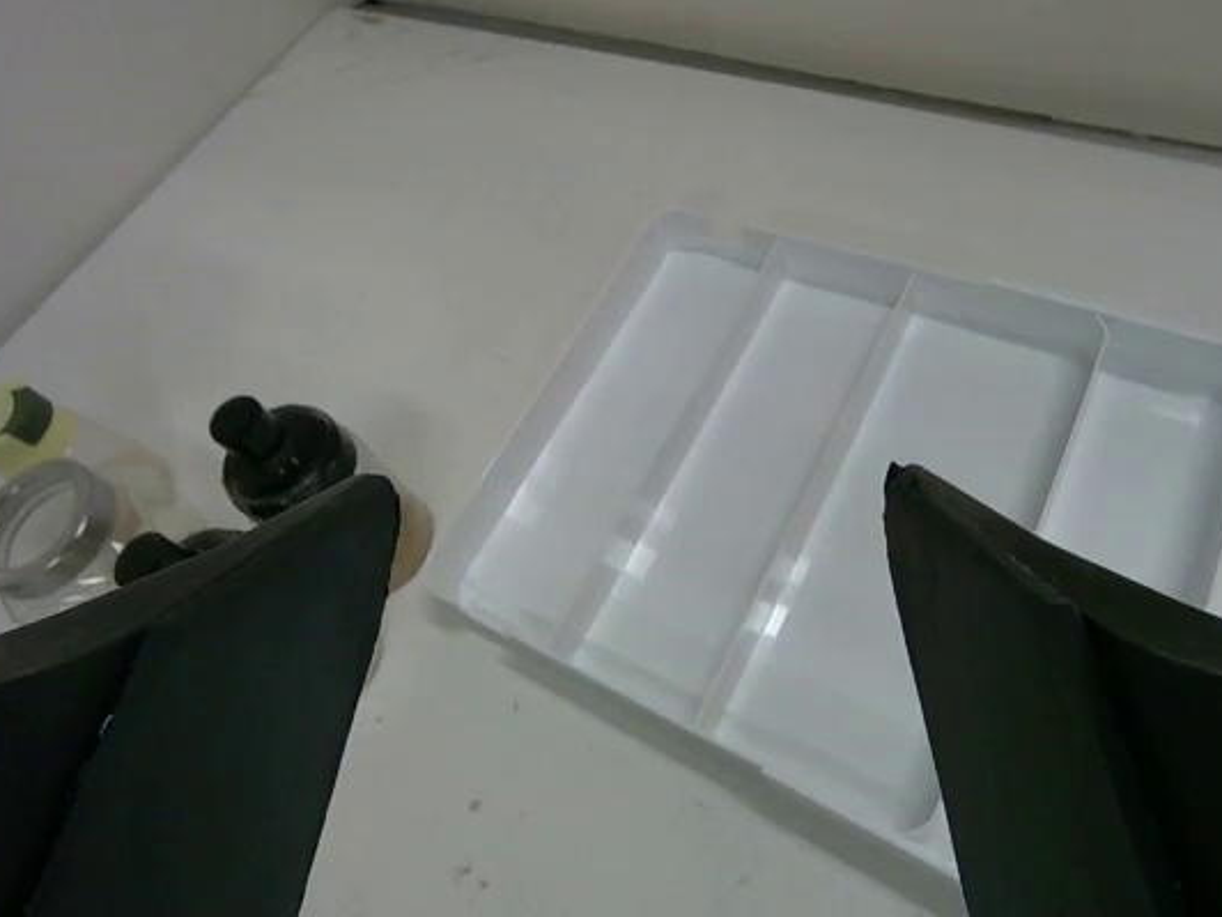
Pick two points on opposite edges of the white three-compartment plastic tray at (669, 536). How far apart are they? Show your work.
Actual span ≈ 26.1 cm
Opposite edges: (726, 747), (976, 284)
Apparent span = sqrt((976 - 726)^2 + (747 - 284)^2) = 526 px
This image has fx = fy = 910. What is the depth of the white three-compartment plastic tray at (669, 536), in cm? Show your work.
Distance from the camera = focal length * actual span / apparent span = 910 * 26.1 / 526 = 45.2 cm
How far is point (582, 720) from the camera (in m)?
0.427
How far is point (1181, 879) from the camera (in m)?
0.067
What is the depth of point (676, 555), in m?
0.459
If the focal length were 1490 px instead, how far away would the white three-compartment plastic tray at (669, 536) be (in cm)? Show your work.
Distance from the camera = focal length * actual span / apparent span = 1490 * 26.1 / 526 = 73.9 cm
